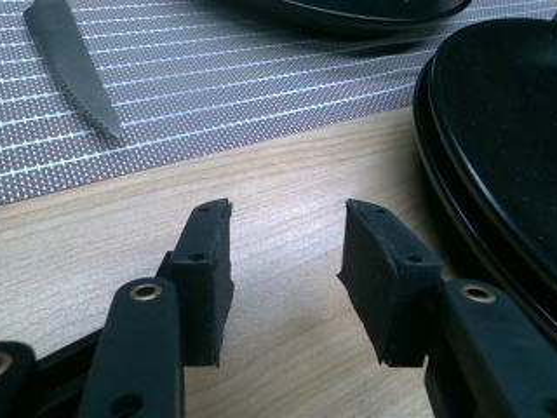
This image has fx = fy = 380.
[request] From the knife seen at (68, 67), how far is the spot at pixel (361, 208)? Use a full sentence.
[reply] The distance from the knife seen at (68, 67) to the spot at pixel (361, 208) is 13.3 centimeters.
[request] Can you tell me which is farther away, the knife seen at (68, 67) or the spot at pixel (301, 291)? Use a full sentence.
[reply] Between the knife seen at (68, 67) and the spot at pixel (301, 291), the greater distance from the camera belongs to the knife seen at (68, 67).
[request] the depth at the black plate seen at (524, 148)? Use a full sentence.
[reply] The depth at the black plate seen at (524, 148) is 16.2 centimeters.
[request] How much distance lies between the black plate seen at (524, 148) and the spot at pixel (533, 249), point to point? Use a full sentence.
[reply] In the real scene, the black plate seen at (524, 148) and the spot at pixel (533, 249) are separated by 7.6 centimeters, point to point.
[request] i need the depth for the striped placemat seen at (230, 96)
Use a full sentence.
[reply] The camera is separated from the striped placemat seen at (230, 96) by 16.9 centimeters.
[request] Say the depth of the spot at pixel (467, 300). Use a full sentence.
[reply] The estimated depth of the spot at pixel (467, 300) from the camera is 6.6 centimeters.
[request] Which is farther away in this picture, the spot at pixel (361, 208) or the spot at pixel (449, 26)? Use a full sentence.
[reply] Comparing the spot at pixel (449, 26) and the spot at pixel (361, 208), the more distant object is the spot at pixel (449, 26).
[request] Could you tell me how far apart the striped placemat seen at (230, 96) and the spot at pixel (301, 291) really are? Use a full sentence.
[reply] As the crow flies, the striped placemat seen at (230, 96) to the spot at pixel (301, 291) is 9.5 centimeters.
